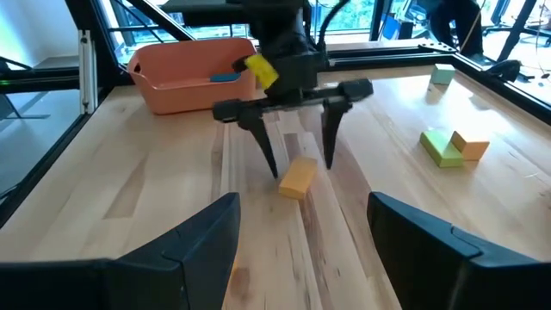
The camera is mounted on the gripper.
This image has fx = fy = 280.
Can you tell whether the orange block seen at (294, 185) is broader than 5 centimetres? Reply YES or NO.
NO

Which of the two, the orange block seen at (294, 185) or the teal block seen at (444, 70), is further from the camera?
The teal block

